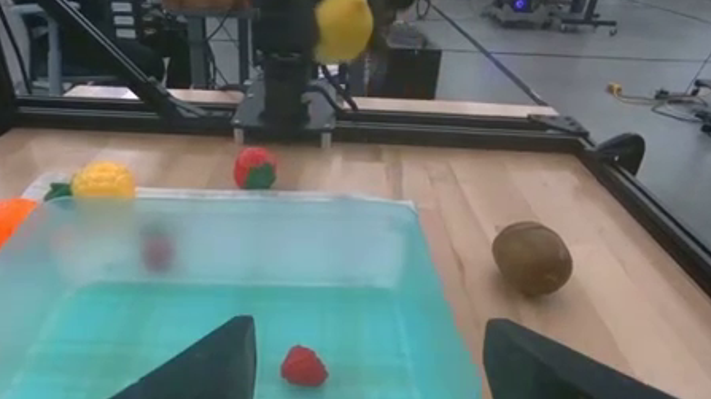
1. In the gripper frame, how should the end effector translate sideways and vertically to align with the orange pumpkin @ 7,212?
Go 247mm to the left and 43mm down.
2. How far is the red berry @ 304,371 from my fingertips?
About 195mm from the red berry @ 304,371.
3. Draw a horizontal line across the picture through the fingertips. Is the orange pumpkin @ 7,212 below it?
No.
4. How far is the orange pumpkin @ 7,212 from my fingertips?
About 382mm from the orange pumpkin @ 7,212.
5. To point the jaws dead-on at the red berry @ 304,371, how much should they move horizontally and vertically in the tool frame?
It's 16mm to the left and 105mm down in the gripper's frame.
